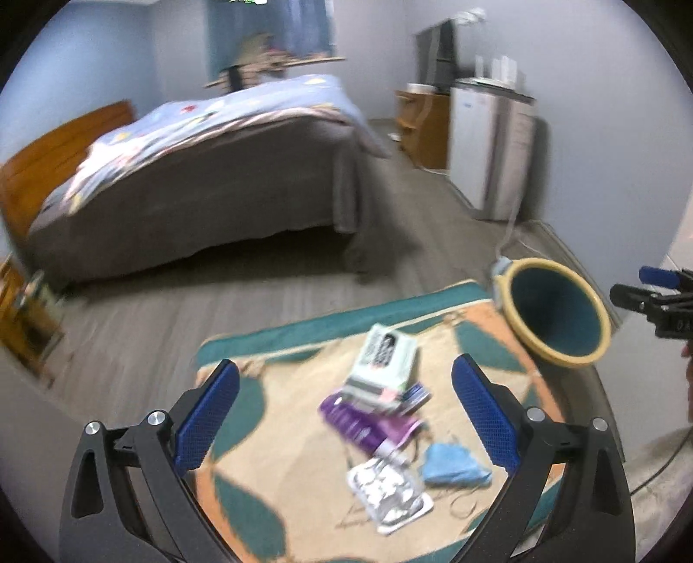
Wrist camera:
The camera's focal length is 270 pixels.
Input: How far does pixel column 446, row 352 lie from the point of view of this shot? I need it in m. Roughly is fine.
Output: 0.37
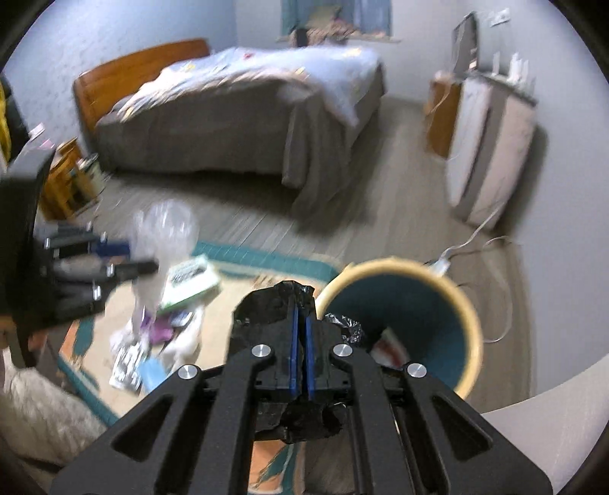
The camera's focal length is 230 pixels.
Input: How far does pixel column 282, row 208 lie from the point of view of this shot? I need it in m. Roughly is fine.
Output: 0.90
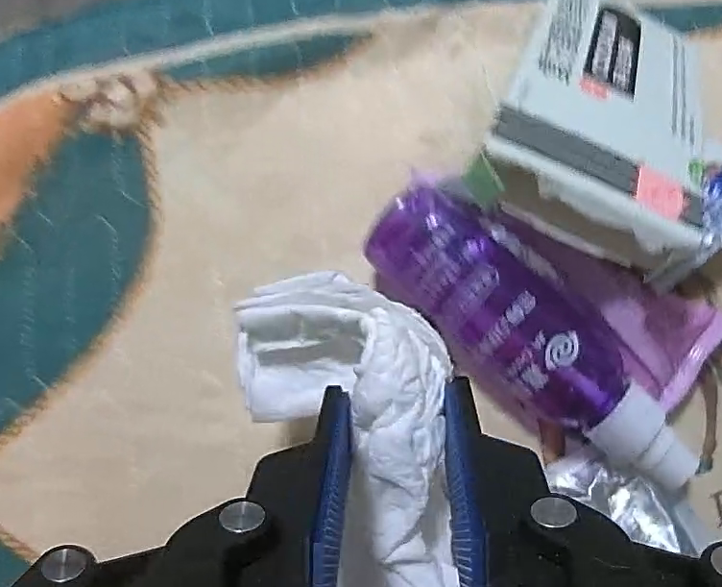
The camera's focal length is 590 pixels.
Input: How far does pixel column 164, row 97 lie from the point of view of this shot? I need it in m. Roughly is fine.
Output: 0.22
